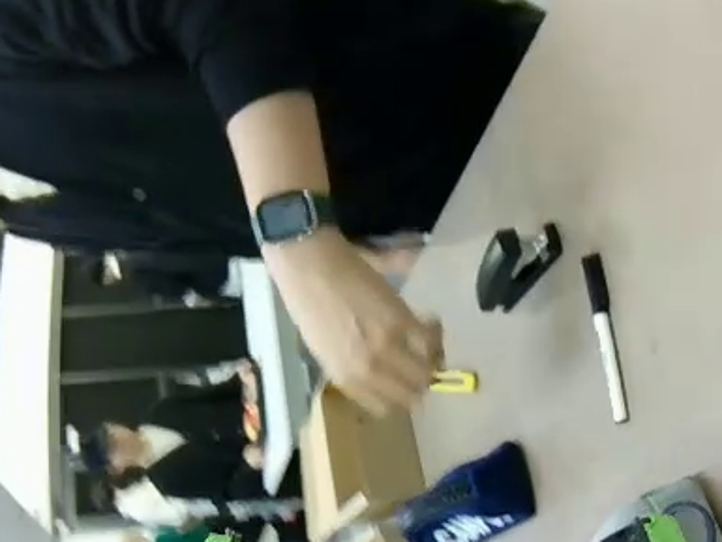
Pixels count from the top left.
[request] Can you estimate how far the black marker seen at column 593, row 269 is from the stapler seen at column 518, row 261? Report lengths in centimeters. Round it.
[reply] 8
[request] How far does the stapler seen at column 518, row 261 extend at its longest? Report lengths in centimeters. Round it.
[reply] 10
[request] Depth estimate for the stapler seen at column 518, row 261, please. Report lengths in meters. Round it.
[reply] 0.60
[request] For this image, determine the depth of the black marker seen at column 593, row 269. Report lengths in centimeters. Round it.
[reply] 53
